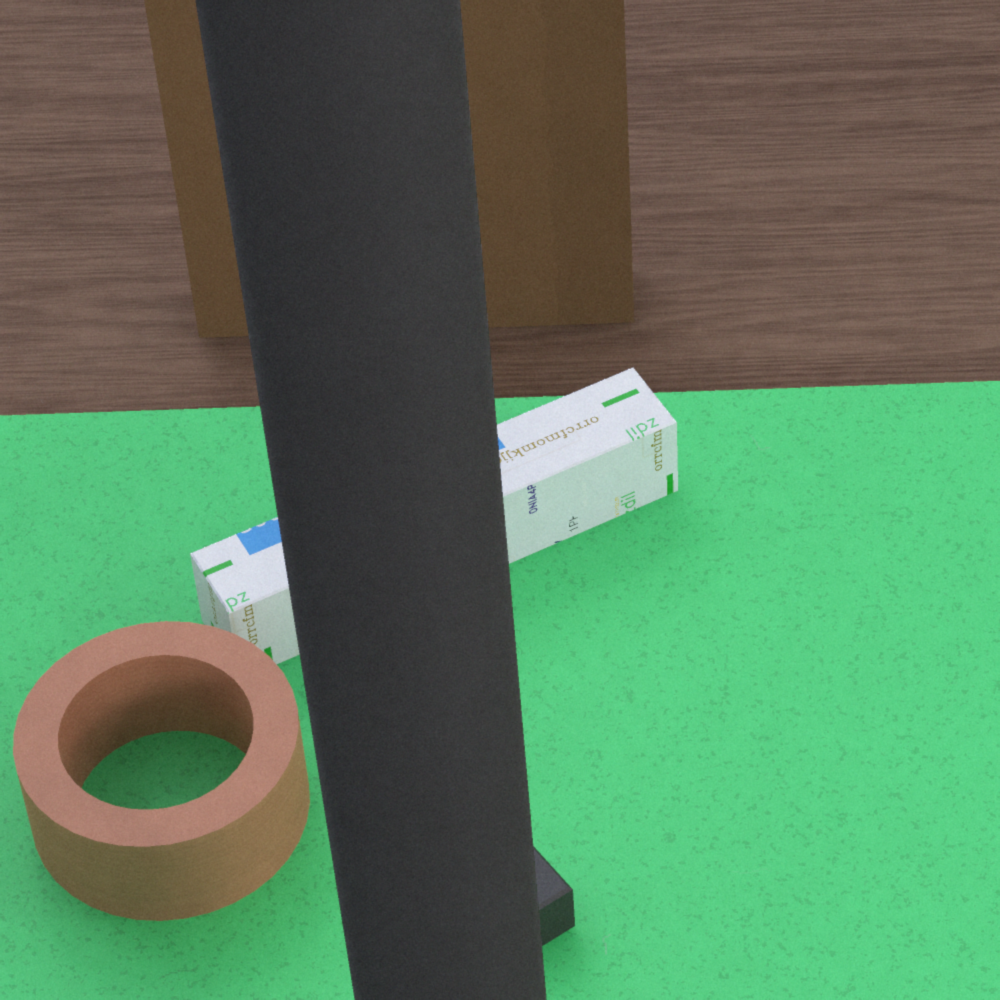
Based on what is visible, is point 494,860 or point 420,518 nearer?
point 420,518

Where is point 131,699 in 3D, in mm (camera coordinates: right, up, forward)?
(-147, -79, 1400)

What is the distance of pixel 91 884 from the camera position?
1351 mm

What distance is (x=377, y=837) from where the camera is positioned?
921 millimetres

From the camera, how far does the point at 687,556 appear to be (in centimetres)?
146.9

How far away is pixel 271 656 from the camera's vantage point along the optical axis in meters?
1.435

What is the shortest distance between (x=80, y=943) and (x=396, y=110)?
682 mm

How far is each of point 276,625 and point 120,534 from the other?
0.106 meters

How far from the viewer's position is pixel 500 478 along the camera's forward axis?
0.856 meters

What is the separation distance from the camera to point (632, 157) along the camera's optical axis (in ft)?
9.789

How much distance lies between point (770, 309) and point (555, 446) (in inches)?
55.86

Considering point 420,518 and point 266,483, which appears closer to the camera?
point 420,518

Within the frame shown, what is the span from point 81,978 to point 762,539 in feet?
1.124

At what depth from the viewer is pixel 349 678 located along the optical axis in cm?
87.2

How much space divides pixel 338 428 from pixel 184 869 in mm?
562

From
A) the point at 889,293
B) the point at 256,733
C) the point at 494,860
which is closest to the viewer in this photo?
the point at 494,860

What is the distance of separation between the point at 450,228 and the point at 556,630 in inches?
26.99

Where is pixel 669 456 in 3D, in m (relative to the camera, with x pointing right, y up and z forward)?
(0.071, 0.018, 1.474)

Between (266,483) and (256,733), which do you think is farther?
(266,483)

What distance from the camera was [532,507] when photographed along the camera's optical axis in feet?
4.765

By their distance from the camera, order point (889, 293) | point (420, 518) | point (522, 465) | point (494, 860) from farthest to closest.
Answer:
1. point (889, 293)
2. point (522, 465)
3. point (494, 860)
4. point (420, 518)

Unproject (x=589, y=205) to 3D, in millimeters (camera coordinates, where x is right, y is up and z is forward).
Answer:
(70, 230, 2750)

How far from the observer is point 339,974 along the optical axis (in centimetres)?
133.7
